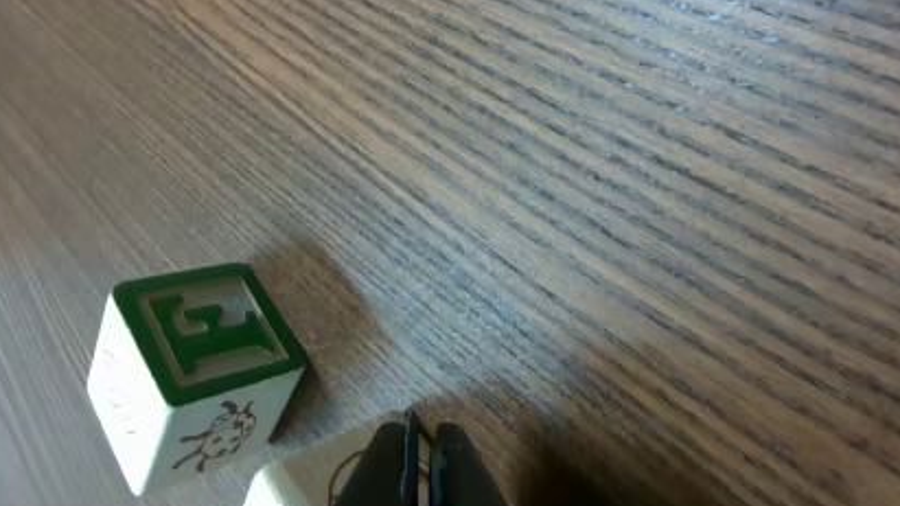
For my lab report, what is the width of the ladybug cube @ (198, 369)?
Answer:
0.041 metres
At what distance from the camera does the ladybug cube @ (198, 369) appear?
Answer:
0.127 metres
